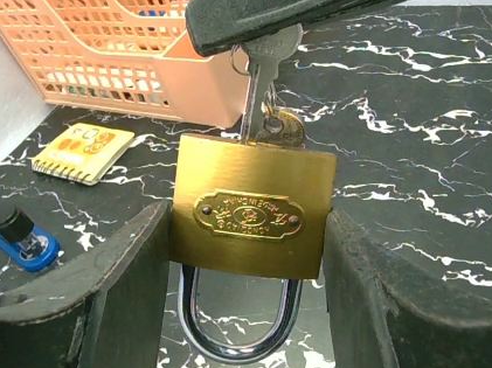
Quick check: the brass padlock wider than 0.02 meters?
A: Yes B: No
A
What's the camera's distance to the brass padlock?
A: 0.07 meters B: 0.13 meters
B
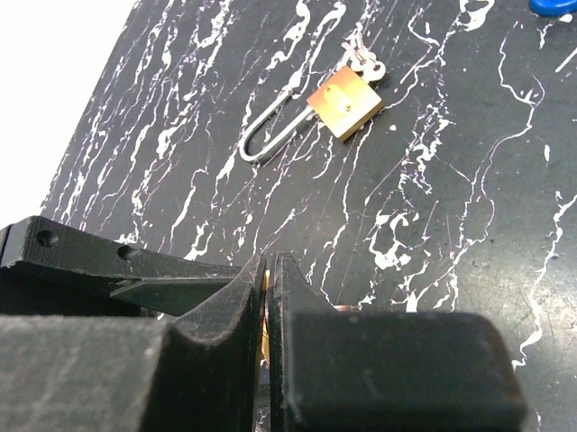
Quick check: the small brass padlock located at x=345, y=101 wider than 0.03 meters?
A: No B: Yes
B
What's the camera's distance to the small brass padlock located at x=345, y=101?
A: 0.47 meters B: 0.78 meters C: 0.29 meters
C
